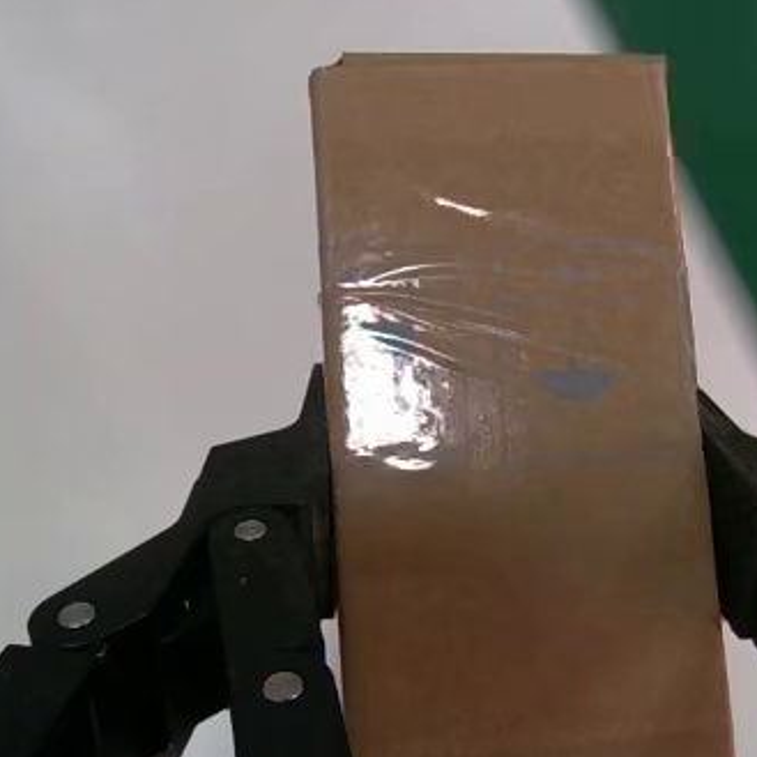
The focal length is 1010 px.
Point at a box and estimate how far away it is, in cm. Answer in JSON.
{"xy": [507, 514], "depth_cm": 13.9}
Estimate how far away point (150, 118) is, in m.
0.59
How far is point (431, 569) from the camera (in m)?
0.14
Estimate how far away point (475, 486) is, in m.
0.14
